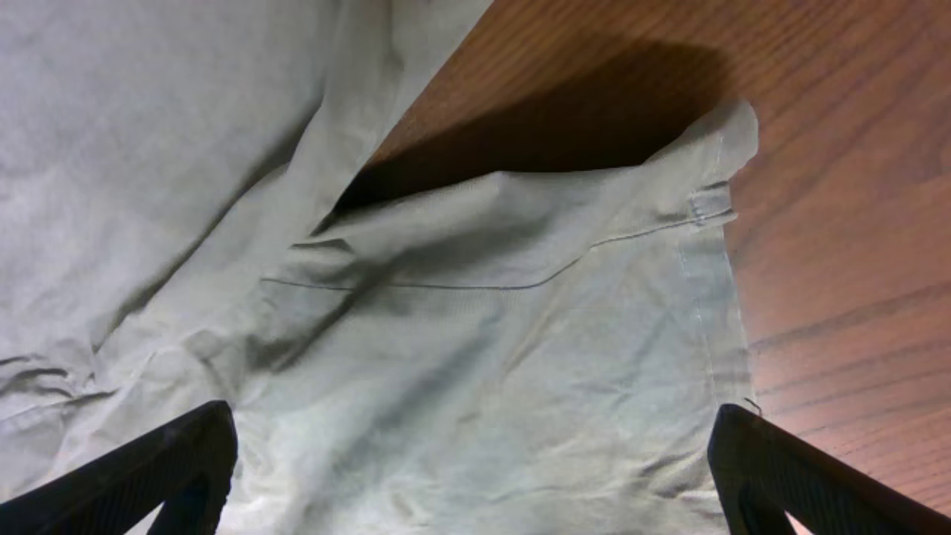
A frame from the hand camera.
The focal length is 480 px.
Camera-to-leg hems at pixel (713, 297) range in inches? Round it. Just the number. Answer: 8
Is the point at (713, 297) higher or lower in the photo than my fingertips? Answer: higher
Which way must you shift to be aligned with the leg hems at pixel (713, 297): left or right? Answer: right
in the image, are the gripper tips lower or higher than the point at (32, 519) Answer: higher
